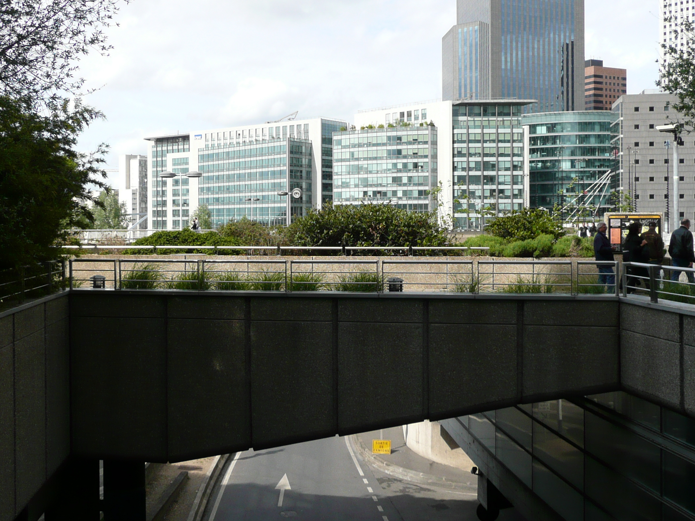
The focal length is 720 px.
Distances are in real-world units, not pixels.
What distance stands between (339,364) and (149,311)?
390 cm

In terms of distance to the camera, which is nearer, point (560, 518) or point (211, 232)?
point (560, 518)

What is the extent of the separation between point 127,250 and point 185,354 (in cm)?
518

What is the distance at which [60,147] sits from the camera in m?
12.5

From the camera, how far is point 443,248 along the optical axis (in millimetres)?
19810

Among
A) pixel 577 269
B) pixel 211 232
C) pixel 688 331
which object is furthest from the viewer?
pixel 211 232

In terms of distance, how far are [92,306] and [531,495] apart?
12.0m

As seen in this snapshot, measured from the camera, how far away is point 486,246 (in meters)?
21.9

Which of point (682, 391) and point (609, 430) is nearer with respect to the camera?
point (682, 391)

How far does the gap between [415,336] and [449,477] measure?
2072 cm

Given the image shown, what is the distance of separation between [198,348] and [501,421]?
35.4 ft

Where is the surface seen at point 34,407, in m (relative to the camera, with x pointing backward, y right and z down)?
(-12.01, -5.23, 2.45)

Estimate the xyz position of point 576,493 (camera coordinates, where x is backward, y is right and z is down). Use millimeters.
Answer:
(-16554, 5088, 5164)

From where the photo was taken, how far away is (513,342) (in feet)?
45.5

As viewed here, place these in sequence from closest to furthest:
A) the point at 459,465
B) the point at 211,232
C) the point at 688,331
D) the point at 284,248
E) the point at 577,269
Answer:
the point at 688,331, the point at 577,269, the point at 284,248, the point at 211,232, the point at 459,465

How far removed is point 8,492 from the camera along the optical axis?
35.2 feet

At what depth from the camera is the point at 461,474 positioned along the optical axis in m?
33.6

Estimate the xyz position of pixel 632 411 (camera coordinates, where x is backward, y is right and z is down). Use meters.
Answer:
(-14.24, 5.47, 2.89)

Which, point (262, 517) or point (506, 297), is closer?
point (506, 297)

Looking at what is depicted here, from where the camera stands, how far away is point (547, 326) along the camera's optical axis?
13738mm

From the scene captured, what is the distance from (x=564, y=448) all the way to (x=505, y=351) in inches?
183

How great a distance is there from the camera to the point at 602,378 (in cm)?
1347

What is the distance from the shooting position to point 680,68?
42.9 feet
